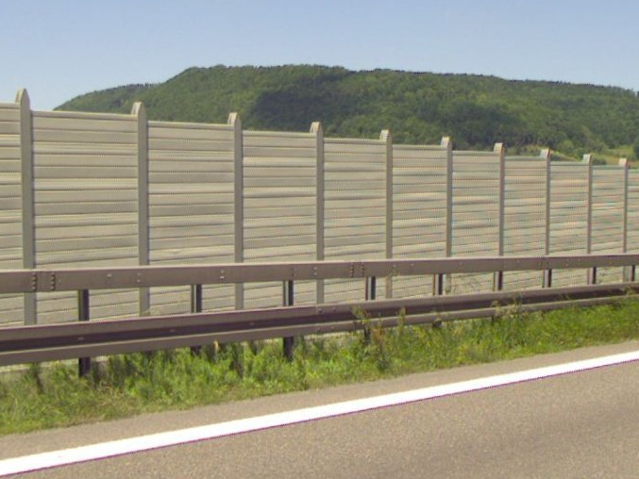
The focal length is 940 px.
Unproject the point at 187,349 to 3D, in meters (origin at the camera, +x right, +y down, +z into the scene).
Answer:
(-1.23, 0.98, 8.56)

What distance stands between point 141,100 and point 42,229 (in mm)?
2462

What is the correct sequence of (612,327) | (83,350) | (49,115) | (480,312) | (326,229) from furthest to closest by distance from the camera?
(326,229), (612,327), (49,115), (480,312), (83,350)

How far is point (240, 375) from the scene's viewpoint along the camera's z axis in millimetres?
9028

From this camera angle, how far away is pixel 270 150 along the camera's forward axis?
16.1 meters

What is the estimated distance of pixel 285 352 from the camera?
9934mm

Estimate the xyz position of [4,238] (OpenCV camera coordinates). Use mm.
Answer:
(-4296, -20, 12378)

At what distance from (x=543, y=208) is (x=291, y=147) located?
853 centimetres

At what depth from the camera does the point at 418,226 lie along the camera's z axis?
19.2 meters

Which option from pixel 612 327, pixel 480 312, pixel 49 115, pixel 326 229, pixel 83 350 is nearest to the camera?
pixel 83 350

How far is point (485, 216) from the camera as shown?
20932 mm

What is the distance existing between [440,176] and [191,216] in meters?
6.71

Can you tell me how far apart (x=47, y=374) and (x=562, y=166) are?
1760 centimetres

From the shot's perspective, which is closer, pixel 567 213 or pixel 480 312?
pixel 480 312

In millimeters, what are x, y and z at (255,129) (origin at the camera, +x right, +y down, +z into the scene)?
(-1104, -1774, 15753)

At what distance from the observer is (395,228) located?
18.7 meters

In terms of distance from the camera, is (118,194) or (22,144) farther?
(118,194)

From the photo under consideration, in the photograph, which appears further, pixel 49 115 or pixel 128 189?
pixel 128 189

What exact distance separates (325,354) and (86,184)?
16.4 ft

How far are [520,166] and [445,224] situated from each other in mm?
3088

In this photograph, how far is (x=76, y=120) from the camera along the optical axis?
13.1m

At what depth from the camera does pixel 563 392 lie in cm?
907

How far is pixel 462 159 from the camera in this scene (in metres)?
20.2
